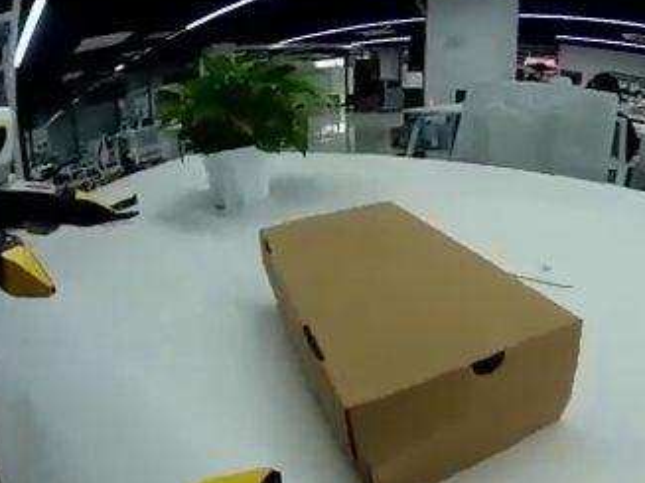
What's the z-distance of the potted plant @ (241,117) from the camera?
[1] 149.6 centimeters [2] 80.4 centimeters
[2]
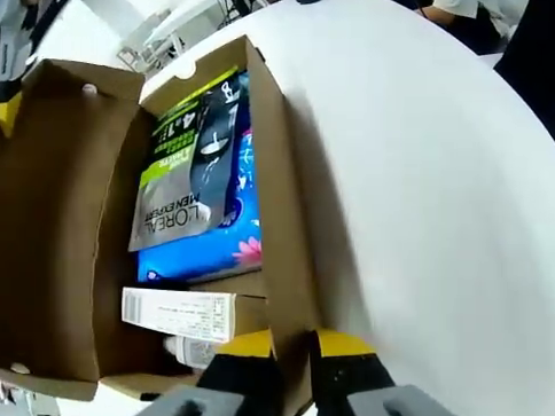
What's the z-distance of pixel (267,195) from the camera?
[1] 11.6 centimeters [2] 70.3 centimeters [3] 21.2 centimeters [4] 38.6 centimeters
[1]
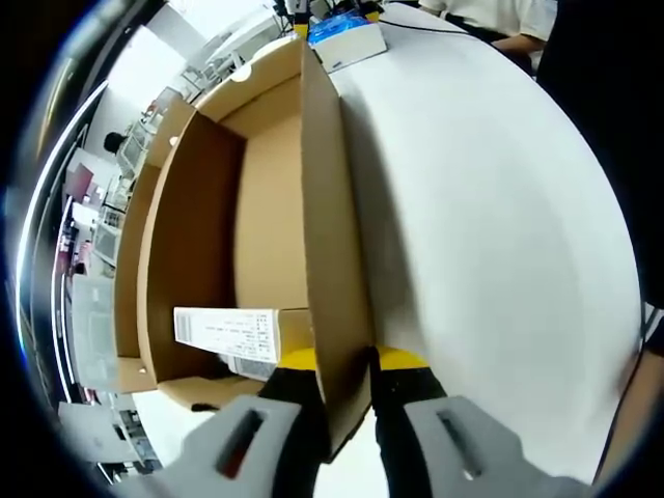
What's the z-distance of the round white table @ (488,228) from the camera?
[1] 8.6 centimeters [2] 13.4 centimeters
[2]
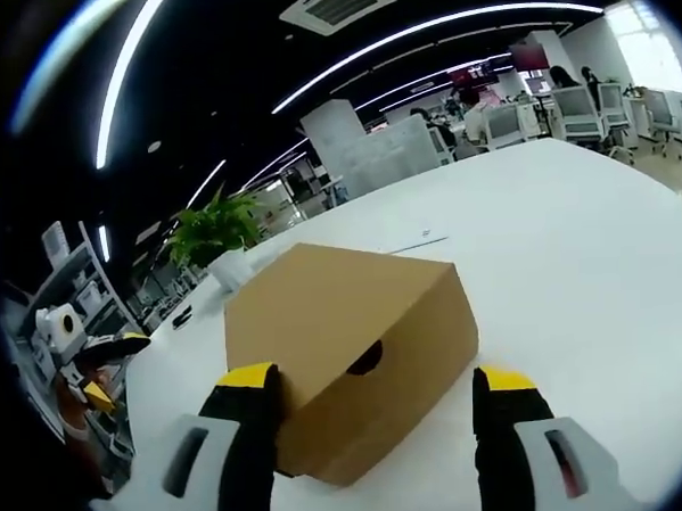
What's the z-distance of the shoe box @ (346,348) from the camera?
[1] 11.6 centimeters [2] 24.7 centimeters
[1]
